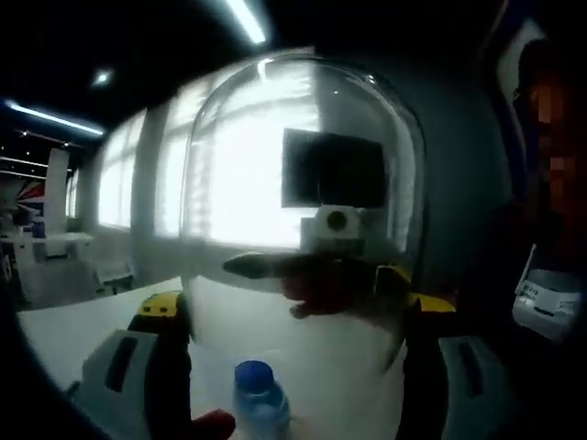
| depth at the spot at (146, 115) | 1.85 m |
